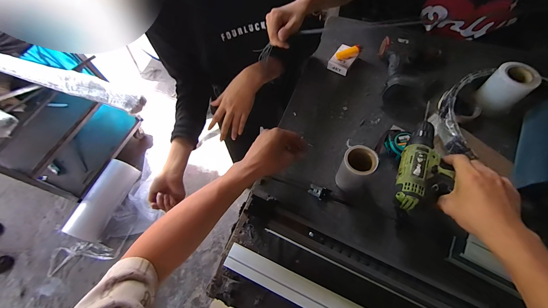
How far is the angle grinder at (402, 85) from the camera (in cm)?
63.0
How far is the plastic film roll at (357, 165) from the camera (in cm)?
49.9
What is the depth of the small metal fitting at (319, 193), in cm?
52.1
